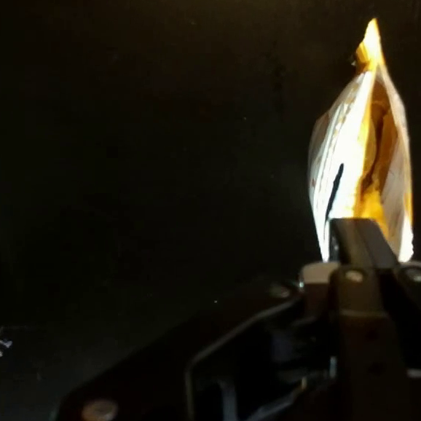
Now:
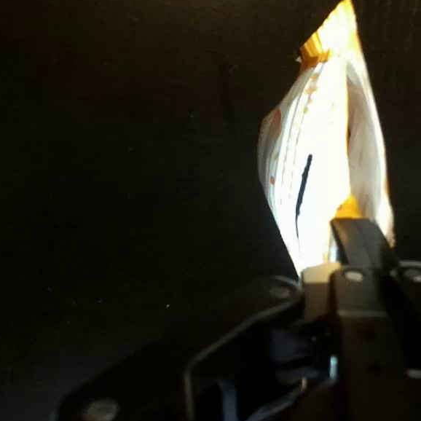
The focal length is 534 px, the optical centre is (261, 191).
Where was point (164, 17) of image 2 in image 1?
[221, 20]
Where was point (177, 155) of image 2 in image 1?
[229, 155]
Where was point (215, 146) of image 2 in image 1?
[267, 147]
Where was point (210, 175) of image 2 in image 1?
[261, 175]
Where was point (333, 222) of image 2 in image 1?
moved
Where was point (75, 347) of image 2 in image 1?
[126, 338]
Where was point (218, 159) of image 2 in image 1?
[270, 160]
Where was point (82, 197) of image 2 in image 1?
[137, 194]
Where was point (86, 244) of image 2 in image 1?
[139, 239]
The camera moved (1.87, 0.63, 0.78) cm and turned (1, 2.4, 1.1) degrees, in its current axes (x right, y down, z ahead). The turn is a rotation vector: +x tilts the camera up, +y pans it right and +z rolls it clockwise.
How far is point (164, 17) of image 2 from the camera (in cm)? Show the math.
In image 1: (221, 20)
Lens distortion: small
Without the rotation = (221, 20) rotated by (-1, -2.4, -1.1) degrees = (196, 31)
Parallax in x = 196 - 164 = 32 px
Pixels from centre = 196 - 261 = -65 px
Depth = (focal length * move right - pixels from centre * move ahead) / parallax = (534 * 1.87 - (-65) * 0.78) / 32 = (998.58 - (-50.7)) / 32 = 1049.28 / 32 = 32.8 cm
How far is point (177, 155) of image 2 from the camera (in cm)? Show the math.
In image 1: (229, 155)
Lens distortion: small
Without the rotation = (229, 155) rotated by (-1, -2.4, -1.1) degrees = (206, 165)
Parallax in x = 206 - 177 = 29 px
Pixels from centre = 206 - 261 = -55 px
Depth = (focal length * move right - pixels from centre * move ahead) / parallax = (534 * 1.87 - (-55) * 0.78) / 29 = (998.58 - (-42.9)) / 29 = 1041.48 / 29 = 35.9 cm
